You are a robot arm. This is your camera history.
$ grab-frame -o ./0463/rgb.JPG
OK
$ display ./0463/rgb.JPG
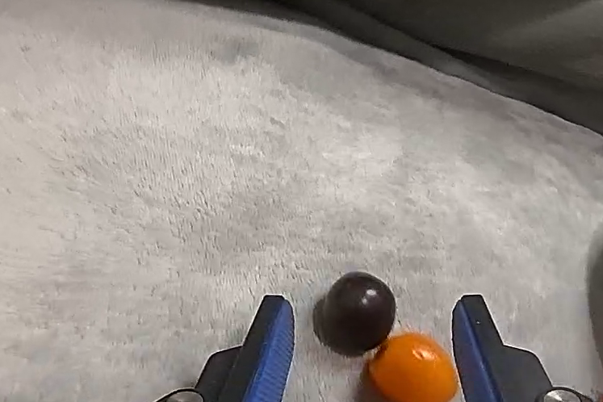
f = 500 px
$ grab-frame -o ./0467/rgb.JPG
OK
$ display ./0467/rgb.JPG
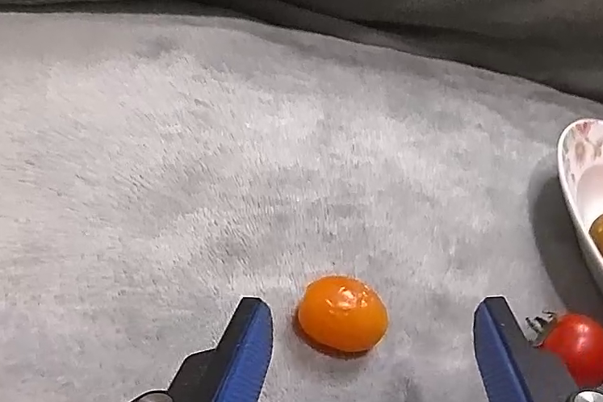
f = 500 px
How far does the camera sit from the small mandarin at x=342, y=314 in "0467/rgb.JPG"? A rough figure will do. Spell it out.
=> One hundred forty-seven millimetres
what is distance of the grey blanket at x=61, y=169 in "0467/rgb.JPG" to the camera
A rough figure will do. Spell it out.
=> One hundred fifty millimetres
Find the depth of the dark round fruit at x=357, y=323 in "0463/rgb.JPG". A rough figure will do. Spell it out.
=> One hundred forty-two millimetres
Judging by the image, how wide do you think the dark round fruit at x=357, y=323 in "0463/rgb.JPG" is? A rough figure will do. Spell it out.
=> Twenty-seven millimetres
